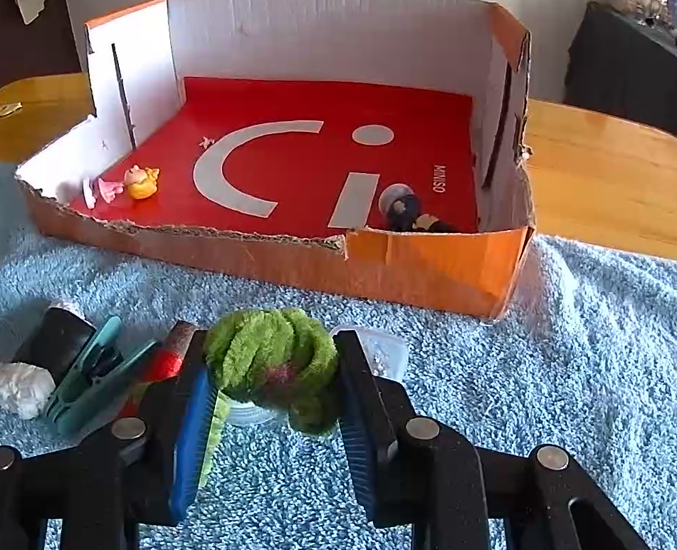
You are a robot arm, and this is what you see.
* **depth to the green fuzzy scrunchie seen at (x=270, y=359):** 4.0 inches
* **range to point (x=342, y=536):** 4.9 inches
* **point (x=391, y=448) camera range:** 3.0 inches
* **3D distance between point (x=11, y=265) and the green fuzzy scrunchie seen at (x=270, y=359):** 7.6 inches
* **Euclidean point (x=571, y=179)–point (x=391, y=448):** 11.0 inches
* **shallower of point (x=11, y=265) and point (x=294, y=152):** point (x=11, y=265)
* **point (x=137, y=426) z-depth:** 2.9 inches
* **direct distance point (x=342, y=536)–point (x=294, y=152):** 9.1 inches
